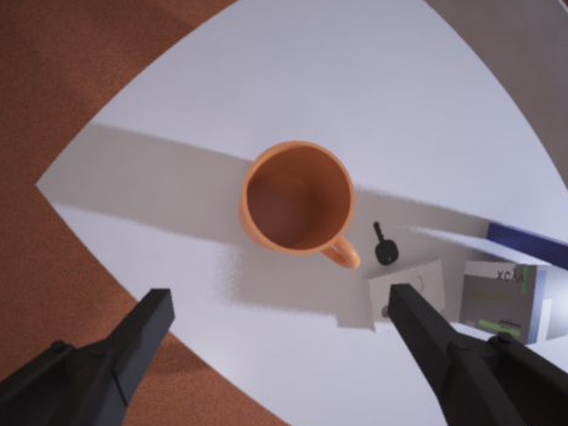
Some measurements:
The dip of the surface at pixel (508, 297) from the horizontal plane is 90°.
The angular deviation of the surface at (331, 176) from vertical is 0°.
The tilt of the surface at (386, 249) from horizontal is 0°.
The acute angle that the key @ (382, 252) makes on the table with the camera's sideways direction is 67°.
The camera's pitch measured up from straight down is 11°.
